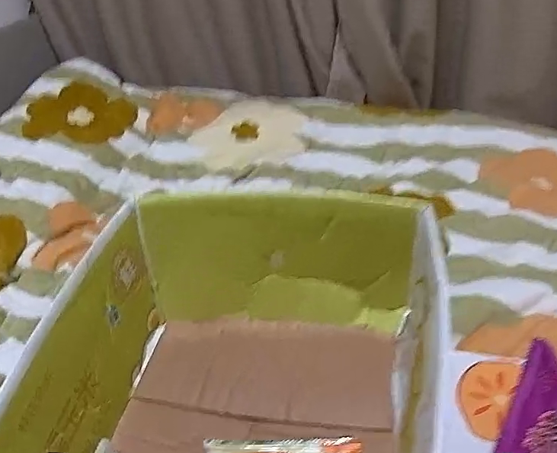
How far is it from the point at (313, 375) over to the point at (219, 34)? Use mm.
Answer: 1170
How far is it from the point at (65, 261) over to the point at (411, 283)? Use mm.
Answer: 661
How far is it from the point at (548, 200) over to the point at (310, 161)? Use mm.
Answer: 498
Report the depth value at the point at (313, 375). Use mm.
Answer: 341
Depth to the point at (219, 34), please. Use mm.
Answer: 1278
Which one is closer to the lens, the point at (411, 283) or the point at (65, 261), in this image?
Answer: point at (411, 283)
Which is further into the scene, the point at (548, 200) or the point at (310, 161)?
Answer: point at (310, 161)
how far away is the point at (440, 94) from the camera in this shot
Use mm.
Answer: 1223
